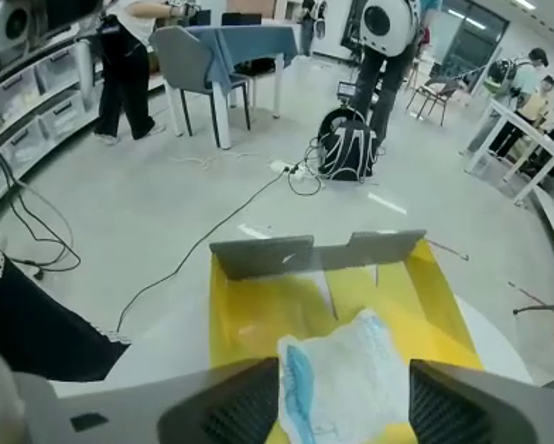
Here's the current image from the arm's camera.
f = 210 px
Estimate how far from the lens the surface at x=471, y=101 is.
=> 330 cm
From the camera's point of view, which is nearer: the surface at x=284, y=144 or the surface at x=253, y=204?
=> the surface at x=253, y=204
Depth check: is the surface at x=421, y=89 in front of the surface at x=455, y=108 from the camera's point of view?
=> yes
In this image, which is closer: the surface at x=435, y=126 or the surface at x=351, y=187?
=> the surface at x=351, y=187
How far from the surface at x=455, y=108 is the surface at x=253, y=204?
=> 497 cm
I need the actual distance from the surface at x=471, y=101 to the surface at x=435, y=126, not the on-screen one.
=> 270 cm
